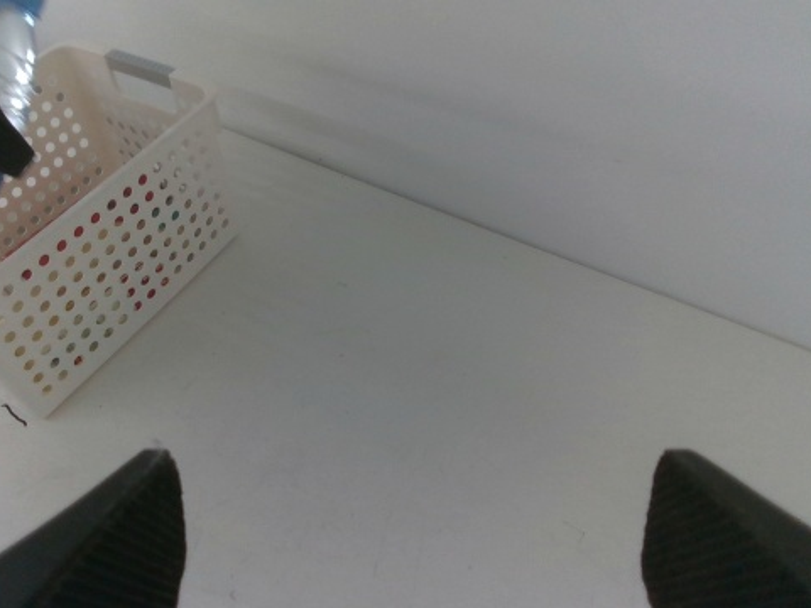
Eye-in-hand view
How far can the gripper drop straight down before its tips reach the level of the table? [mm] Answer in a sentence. The tool tip's height over the table is 357mm.
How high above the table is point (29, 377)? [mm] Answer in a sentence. Measured up from the table, point (29, 377) is at 52mm.
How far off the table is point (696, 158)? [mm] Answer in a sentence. Point (696, 158) is 131mm above the table.
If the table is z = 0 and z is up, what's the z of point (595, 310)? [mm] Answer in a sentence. Measured up from the table, point (595, 310) is at 0mm.
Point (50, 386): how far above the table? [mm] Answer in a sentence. Relative to the table, the height of point (50, 386) is 28mm.
